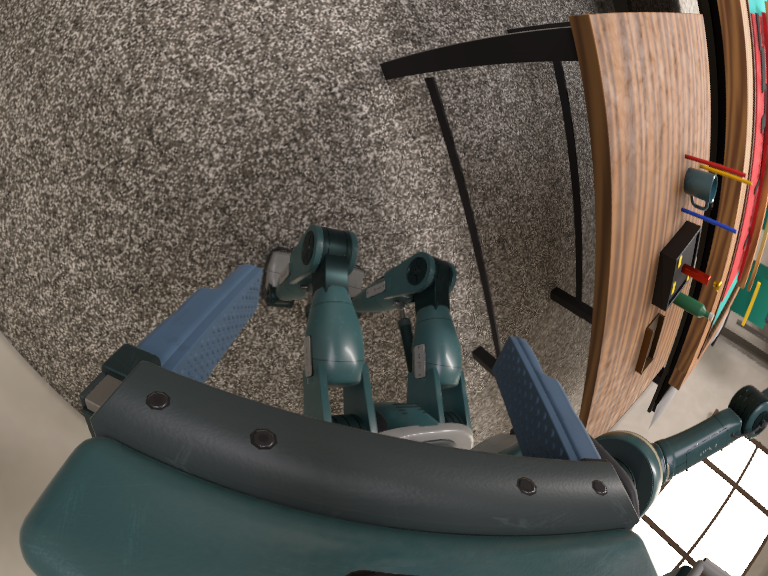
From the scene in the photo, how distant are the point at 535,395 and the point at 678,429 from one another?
19.995 ft

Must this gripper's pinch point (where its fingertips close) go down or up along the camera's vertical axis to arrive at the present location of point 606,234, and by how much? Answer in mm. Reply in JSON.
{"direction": "up", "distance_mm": 118}

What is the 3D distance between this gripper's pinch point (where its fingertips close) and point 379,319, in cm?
127.9

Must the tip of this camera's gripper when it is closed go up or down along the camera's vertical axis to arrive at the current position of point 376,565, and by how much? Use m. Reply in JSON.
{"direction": "down", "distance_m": 0.023}

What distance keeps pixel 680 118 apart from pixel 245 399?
981 mm

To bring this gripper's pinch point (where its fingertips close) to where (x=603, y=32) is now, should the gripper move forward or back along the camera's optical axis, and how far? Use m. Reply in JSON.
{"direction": "forward", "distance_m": 0.221}

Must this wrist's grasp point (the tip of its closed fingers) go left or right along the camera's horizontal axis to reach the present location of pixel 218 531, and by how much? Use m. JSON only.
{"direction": "left", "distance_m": 0.022}

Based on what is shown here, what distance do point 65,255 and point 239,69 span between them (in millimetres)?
777

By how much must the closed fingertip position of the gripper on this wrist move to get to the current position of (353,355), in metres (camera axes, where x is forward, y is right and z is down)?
(0.488, -0.056, 0.108)

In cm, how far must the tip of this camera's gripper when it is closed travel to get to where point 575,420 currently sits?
8.7

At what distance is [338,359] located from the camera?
2.045 ft

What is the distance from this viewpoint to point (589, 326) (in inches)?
92.68

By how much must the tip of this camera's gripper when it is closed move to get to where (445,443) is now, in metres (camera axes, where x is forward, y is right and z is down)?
(0.459, 0.114, 0.274)

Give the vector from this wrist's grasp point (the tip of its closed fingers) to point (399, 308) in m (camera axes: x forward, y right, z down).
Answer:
(0.820, 0.042, 0.041)

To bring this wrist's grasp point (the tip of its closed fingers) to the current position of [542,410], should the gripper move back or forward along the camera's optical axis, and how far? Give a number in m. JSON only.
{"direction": "back", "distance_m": 0.043}

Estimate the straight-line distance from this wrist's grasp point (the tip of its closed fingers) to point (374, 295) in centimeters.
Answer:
86.1

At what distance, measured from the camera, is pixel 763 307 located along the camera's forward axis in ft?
9.025

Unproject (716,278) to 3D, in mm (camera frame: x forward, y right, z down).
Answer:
(1097, 1488, -43)

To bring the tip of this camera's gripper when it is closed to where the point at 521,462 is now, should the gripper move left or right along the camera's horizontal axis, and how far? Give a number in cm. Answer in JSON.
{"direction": "right", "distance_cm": 2.9}

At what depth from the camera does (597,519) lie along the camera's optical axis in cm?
5.2
